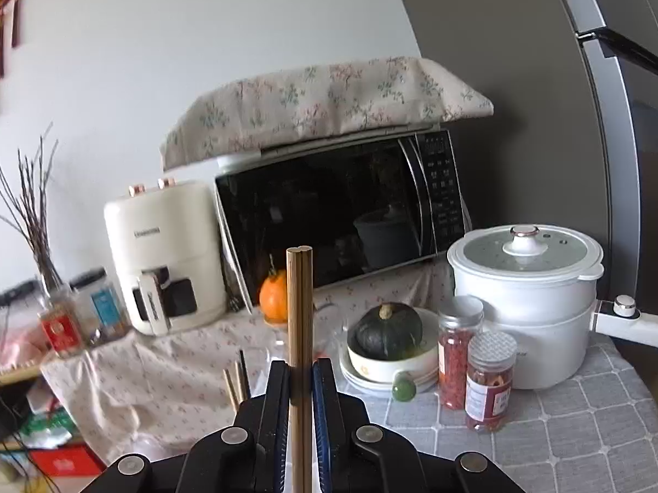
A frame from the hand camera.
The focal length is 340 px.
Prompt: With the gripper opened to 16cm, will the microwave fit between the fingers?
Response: no

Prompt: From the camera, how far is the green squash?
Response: 46cm

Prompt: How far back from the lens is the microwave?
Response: 58cm

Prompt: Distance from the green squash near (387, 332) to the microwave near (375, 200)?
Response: 25cm

